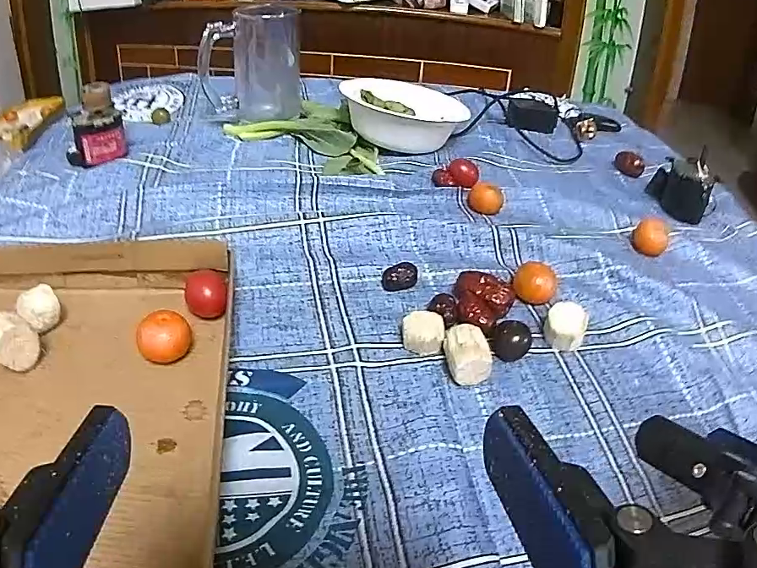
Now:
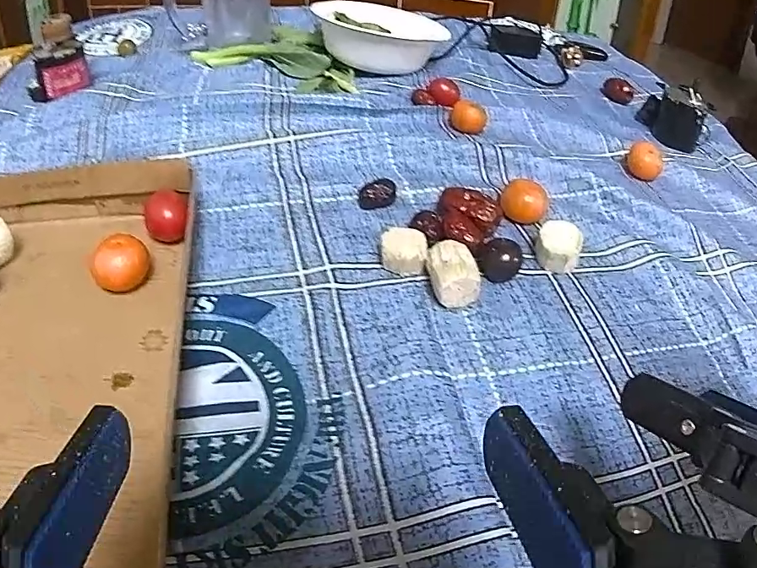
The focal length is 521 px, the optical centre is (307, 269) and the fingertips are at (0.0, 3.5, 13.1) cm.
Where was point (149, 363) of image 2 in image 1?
[190, 431]
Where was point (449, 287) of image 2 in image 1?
[463, 368]
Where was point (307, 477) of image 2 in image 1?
[333, 535]
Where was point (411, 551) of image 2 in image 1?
out of view
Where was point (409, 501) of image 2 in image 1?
[422, 558]
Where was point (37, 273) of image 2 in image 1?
[83, 340]
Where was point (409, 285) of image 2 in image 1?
[427, 364]
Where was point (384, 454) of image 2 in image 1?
[402, 517]
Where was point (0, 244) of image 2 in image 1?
[48, 311]
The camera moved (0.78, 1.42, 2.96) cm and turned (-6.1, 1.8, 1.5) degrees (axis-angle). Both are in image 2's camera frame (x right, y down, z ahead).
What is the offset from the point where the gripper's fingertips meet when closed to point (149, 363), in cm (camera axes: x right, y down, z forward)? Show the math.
In image 1: (190, 431)
Lens distortion: small
Without the rotation = (190, 431) rotated by (6.1, -1.8, -1.5) degrees = (180, 376)
Disparity in x = 180 − 149 = 31 px
Pixels from centre = 180 − 307 = -127 px
Depth = (focal length × move right − pixels from centre × move ahead) / disparity = (521 × 0.78 − (-127) × 2.96) / 31 = (406.38 − (-375.92)) / 31 = 782.3 / 31 = 25.2 cm
Right of the camera ≈ -8.0 cm
Down from the camera ≈ 4.8 cm
Offset = (right, down, depth) − fingertips = (-8.0, 4.8, 25.2) − (0.0, 3.5, 13.1) = (-8.0, 1.3, 12.1) cm
Between the fingers? no
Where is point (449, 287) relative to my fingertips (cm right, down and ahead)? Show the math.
In image 1: (463, 368)
Lens distortion: too large to triangulate
Estimated depth ≈ 26.6 cm
Right of the camera ≈ 7.4 cm
Down from the camera ≈ 0.9 cm
Offset = (right, down, depth) − fingertips = (7.4, 0.9, 26.6) − (0.0, 3.5, 13.1) = (7.4, -2.6, 13.5) cm
Between the fingers? no
